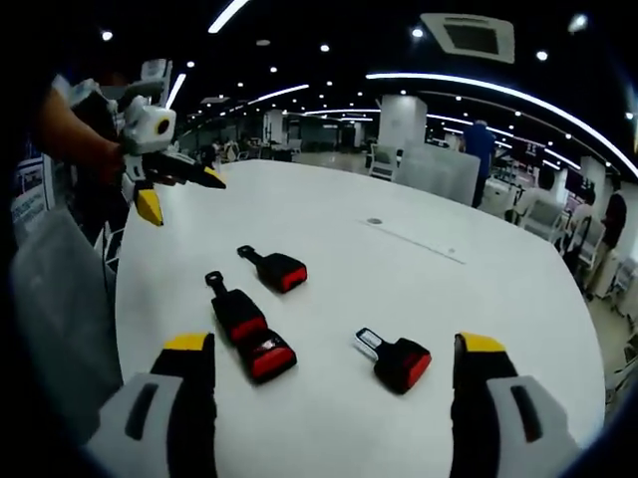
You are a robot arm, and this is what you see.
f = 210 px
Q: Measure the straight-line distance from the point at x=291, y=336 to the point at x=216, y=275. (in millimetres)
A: 160 mm
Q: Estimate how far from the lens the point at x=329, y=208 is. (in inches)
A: 24.1 in
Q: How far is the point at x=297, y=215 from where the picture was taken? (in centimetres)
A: 54.9 cm
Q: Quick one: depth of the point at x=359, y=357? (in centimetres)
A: 20.0 cm
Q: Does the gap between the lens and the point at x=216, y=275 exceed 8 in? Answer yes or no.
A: yes
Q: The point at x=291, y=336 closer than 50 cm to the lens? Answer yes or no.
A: yes
